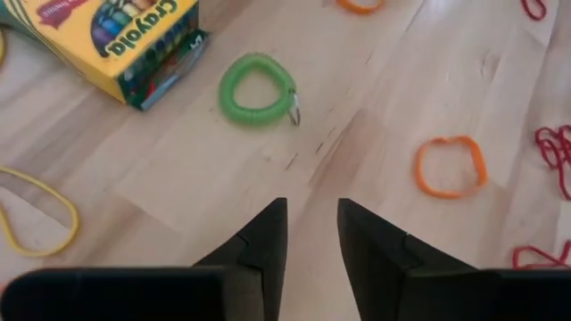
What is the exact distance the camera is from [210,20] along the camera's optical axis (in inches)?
7.89

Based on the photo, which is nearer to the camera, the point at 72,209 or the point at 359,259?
the point at 359,259

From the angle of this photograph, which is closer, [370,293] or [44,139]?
[370,293]

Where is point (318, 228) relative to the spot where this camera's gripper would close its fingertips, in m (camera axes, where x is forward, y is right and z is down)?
(0.065, 0.009, 0.021)

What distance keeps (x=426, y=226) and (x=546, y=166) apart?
142 millimetres

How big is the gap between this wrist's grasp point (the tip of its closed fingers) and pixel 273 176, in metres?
0.071

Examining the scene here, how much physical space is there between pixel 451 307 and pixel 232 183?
0.139 m

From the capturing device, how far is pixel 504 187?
0.225 metres

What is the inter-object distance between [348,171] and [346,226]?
0.343 feet

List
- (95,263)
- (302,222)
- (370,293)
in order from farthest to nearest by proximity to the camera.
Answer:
(302,222), (95,263), (370,293)

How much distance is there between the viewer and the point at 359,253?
0.081 metres

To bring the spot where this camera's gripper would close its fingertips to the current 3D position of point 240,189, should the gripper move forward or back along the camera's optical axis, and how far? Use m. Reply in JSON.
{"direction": "forward", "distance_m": 0.060}

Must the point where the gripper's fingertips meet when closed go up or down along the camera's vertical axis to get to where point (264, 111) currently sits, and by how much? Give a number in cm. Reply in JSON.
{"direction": "up", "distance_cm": 5.2}

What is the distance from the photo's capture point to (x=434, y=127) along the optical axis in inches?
8.83

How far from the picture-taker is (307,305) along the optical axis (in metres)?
0.160

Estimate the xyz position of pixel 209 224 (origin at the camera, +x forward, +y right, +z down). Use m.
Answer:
(0.159, -0.043, 0.034)

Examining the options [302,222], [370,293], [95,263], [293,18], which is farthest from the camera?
[293,18]

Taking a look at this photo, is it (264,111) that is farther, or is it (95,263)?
(264,111)

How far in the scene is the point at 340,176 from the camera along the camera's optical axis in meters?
0.190

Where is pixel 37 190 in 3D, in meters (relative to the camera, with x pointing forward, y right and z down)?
(0.143, -0.126, 0.014)

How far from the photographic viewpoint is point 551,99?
274 mm

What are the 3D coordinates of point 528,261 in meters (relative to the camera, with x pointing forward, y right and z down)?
(0.208, 0.176, 0.072)

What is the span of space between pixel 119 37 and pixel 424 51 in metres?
0.230

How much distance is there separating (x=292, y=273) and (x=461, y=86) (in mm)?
213

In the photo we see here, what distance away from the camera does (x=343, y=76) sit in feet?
0.709

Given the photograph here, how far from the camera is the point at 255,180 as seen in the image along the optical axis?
17.4 cm

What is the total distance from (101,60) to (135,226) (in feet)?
0.284
